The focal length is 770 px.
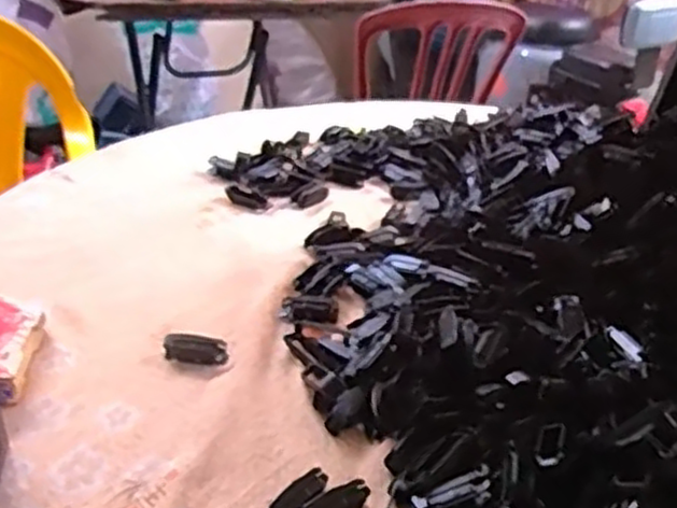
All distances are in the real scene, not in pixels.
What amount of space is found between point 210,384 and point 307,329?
0.336ft

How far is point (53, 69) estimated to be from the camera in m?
1.640

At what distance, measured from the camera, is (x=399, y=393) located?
547 millimetres

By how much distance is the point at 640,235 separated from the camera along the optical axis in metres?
0.726

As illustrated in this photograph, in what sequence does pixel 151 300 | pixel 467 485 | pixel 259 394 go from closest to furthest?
pixel 467 485
pixel 259 394
pixel 151 300

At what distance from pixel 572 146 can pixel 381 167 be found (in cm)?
21.4

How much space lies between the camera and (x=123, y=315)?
25.48 inches

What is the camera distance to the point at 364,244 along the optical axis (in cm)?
75.4

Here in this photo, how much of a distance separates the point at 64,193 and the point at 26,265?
172mm

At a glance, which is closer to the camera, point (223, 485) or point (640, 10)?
point (223, 485)

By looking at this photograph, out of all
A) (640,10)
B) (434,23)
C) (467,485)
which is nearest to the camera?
(467,485)

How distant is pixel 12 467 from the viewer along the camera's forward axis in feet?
1.548

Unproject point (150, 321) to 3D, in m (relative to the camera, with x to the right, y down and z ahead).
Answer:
(-0.158, 0.057, 0.639)

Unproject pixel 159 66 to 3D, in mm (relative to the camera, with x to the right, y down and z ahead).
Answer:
(-575, -589, 2578)

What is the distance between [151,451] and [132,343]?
0.132 m

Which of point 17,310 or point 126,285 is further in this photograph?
point 126,285

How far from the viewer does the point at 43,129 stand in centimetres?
211.0

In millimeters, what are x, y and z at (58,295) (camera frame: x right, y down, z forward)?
(-242, 37, 661)

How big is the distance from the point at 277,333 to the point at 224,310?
56 millimetres

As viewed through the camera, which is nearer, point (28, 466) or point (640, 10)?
point (28, 466)

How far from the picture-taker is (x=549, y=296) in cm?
67.4

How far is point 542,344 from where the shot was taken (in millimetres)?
573

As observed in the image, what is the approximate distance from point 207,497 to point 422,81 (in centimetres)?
149.8
